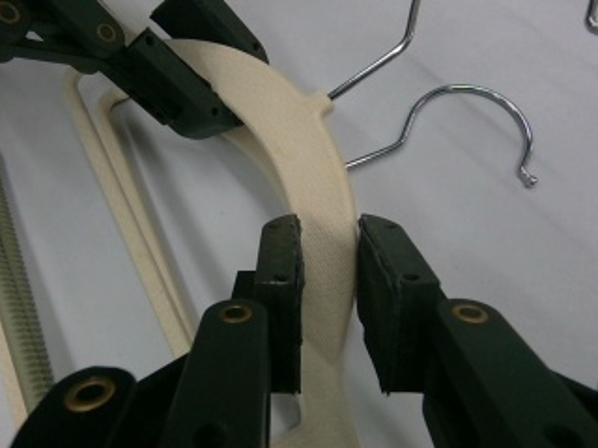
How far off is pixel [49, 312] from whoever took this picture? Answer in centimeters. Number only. 13.8
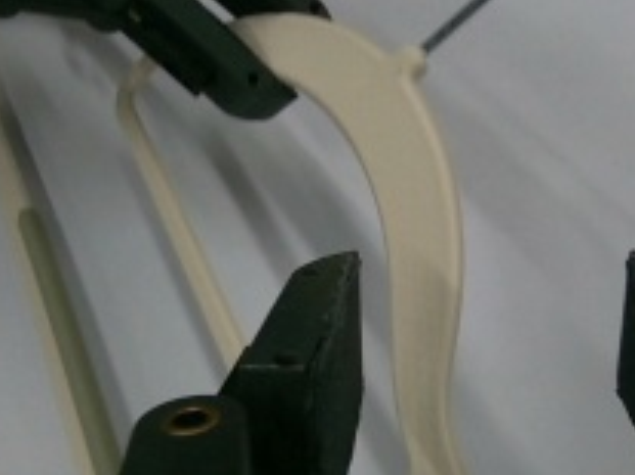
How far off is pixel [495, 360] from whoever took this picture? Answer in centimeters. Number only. 16.6
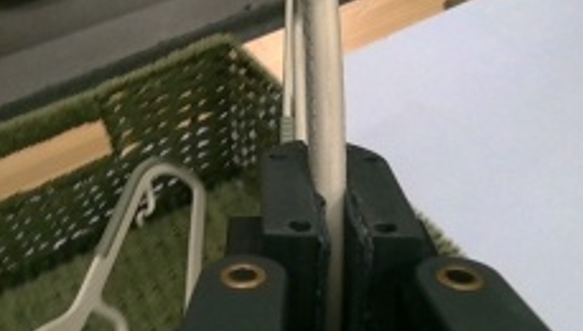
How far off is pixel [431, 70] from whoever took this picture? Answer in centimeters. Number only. 52.7
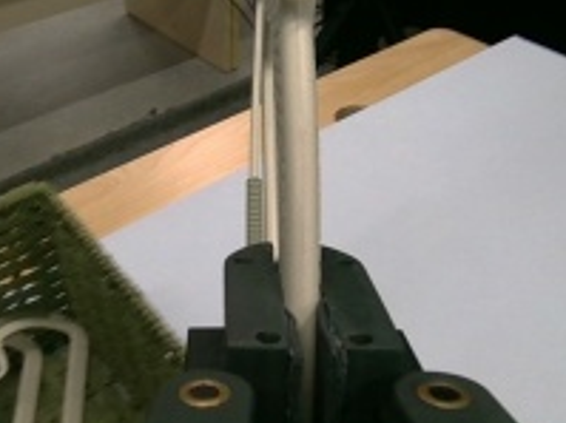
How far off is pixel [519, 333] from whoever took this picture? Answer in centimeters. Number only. 42.8
